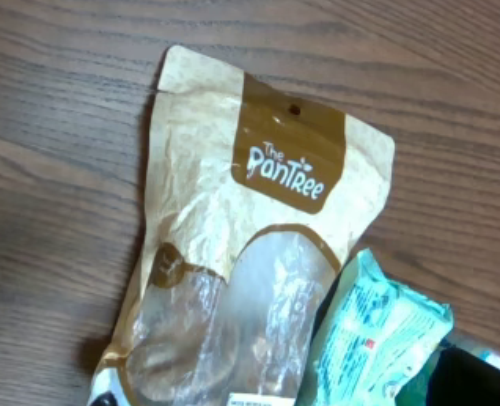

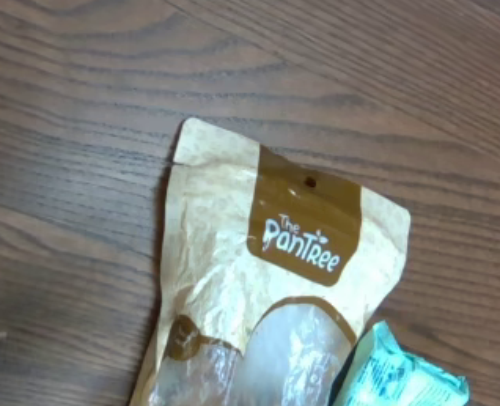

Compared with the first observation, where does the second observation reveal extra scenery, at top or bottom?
Top.
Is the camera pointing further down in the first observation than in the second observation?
Yes.
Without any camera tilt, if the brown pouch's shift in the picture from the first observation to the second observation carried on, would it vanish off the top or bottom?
Bottom.
